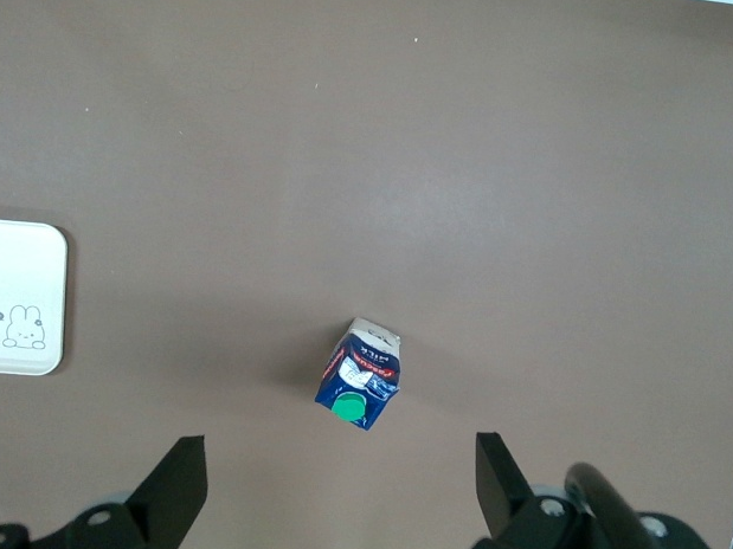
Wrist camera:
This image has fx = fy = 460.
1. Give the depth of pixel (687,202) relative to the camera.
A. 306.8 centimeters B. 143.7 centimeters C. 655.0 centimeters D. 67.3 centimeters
D
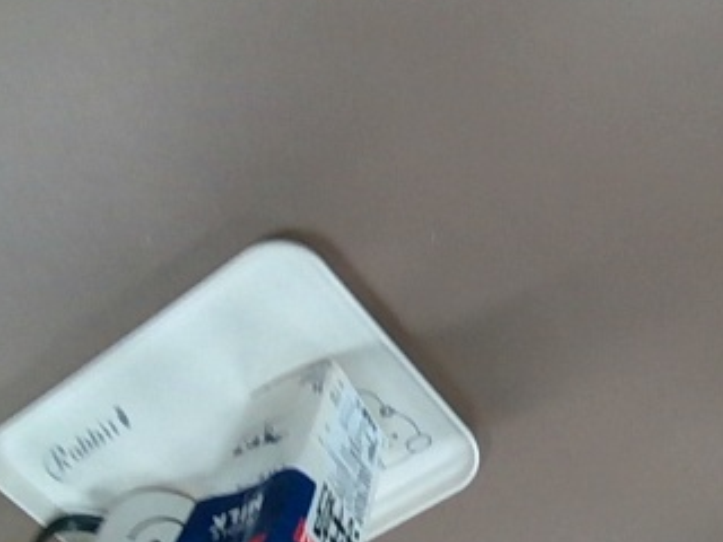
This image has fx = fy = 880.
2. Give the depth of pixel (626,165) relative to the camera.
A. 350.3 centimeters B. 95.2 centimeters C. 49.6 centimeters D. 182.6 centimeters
C
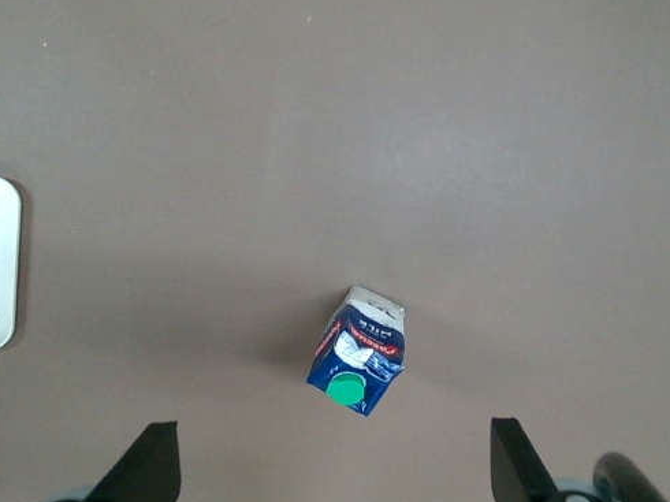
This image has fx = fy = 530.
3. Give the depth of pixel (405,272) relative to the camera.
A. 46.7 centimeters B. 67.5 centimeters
B
